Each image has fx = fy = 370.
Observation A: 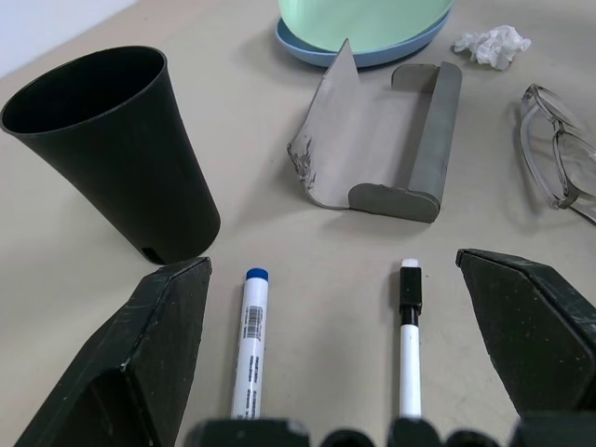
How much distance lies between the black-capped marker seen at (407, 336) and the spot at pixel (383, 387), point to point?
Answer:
~2.6 cm
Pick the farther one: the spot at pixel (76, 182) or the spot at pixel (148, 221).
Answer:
the spot at pixel (148, 221)
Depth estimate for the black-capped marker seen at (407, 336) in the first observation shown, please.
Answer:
~17.3 cm
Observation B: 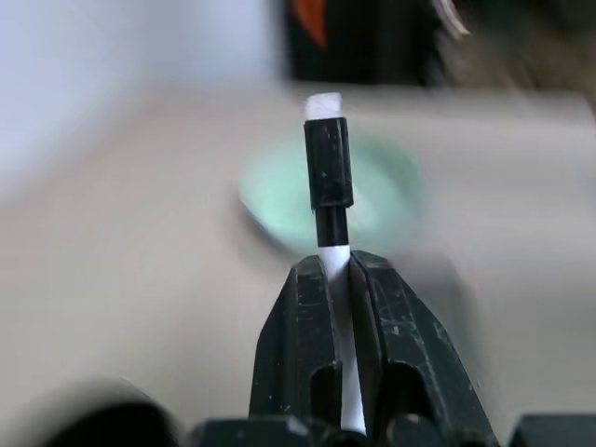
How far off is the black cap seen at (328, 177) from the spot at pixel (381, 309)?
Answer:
~3.9 cm
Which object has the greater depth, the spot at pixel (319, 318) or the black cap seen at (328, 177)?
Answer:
the black cap seen at (328, 177)
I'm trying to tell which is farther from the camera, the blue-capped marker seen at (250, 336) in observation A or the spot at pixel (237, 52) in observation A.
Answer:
the spot at pixel (237, 52) in observation A
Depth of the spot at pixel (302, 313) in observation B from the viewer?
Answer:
~6.9 cm
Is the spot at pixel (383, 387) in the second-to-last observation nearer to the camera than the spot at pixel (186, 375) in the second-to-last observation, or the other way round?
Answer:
the spot at pixel (186, 375) in the second-to-last observation
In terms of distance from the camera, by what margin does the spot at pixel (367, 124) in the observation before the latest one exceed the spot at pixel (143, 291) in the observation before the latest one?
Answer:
~21.7 cm
